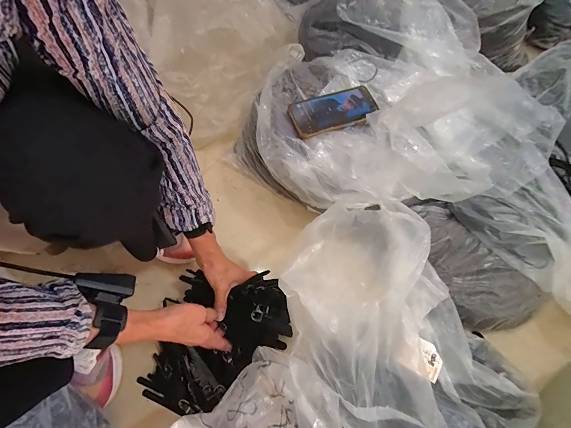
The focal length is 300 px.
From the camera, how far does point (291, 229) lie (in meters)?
0.65

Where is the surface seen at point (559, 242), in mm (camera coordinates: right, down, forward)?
(449, 48, 490)

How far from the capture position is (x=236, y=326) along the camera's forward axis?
496 millimetres

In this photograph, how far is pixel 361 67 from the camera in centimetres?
58.5

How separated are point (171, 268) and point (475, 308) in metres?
0.58

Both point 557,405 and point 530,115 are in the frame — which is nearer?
point 557,405

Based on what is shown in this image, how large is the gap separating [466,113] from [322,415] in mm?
532

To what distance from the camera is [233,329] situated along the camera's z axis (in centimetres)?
49.5

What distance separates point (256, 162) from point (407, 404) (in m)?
0.52

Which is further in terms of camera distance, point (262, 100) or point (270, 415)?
point (262, 100)

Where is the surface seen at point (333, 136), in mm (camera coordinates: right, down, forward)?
(84, -134, 519)

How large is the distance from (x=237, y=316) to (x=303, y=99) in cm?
40.4

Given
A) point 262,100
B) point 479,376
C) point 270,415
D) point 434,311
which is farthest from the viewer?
point 262,100

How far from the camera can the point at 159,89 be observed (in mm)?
304

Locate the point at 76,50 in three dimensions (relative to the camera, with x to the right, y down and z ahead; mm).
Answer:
(-153, -119, 218)

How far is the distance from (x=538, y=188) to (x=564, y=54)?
33.4cm

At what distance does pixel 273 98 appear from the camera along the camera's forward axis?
0.55m

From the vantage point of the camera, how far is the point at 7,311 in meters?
0.27

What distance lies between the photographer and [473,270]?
51.4 cm

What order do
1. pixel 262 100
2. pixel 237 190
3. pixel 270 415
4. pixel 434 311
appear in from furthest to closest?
pixel 237 190 > pixel 262 100 > pixel 434 311 > pixel 270 415

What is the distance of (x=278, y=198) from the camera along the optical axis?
681mm

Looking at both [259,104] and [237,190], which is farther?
[237,190]

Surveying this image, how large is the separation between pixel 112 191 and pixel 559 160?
79.8 centimetres
